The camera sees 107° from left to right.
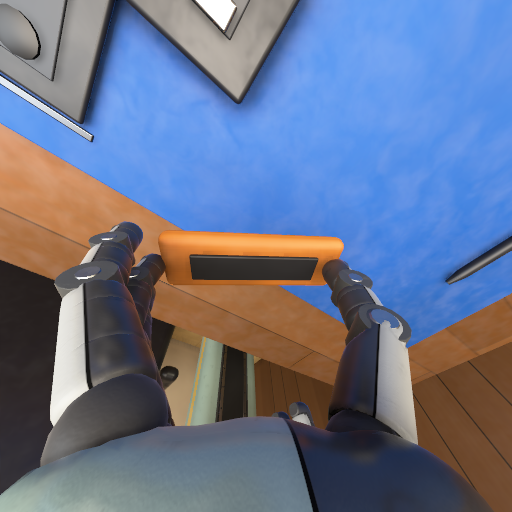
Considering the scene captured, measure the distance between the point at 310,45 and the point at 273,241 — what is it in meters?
0.238

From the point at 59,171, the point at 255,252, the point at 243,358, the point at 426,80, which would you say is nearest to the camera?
the point at 255,252

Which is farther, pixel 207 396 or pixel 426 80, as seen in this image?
pixel 207 396

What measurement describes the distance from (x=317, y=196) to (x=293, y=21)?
0.621 feet

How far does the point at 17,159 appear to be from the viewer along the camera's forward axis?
256 millimetres

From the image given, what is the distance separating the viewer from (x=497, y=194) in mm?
311

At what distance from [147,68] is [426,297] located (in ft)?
2.091

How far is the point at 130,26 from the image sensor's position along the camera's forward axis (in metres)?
0.192

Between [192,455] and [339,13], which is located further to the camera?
[339,13]

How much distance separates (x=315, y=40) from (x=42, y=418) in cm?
81.8

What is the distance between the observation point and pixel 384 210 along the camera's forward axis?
315 millimetres

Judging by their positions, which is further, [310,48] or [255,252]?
[310,48]

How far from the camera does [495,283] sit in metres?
0.424

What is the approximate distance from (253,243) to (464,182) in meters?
0.385

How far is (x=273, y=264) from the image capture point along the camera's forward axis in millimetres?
134

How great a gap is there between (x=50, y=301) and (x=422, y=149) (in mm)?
941

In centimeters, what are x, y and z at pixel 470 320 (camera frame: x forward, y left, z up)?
(50.8, -57.4, -17.3)

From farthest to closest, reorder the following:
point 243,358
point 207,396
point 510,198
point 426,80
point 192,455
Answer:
point 243,358 → point 207,396 → point 510,198 → point 426,80 → point 192,455

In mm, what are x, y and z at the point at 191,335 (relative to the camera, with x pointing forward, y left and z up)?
(1665, 566, -698)

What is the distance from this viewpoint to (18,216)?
29.6 centimetres

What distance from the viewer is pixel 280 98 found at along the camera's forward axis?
0.230m

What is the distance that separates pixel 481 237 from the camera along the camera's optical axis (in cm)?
35.5

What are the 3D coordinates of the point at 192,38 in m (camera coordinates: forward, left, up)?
(0.179, 0.060, 0.205)
